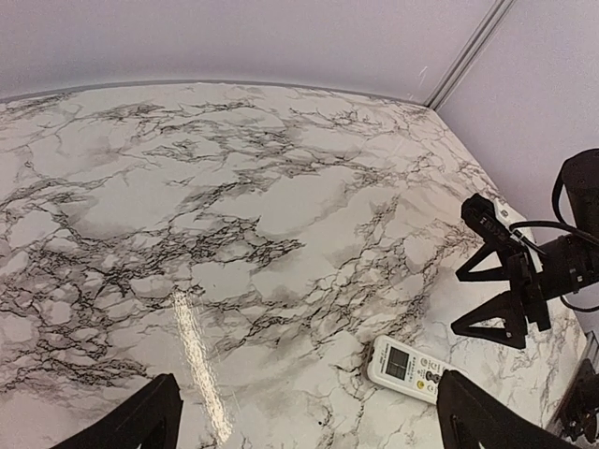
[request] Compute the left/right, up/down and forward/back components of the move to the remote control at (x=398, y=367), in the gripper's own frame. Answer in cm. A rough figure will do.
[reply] 9 to the right, then 14 down, then 13 forward
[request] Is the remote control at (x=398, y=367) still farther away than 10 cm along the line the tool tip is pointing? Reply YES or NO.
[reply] YES.
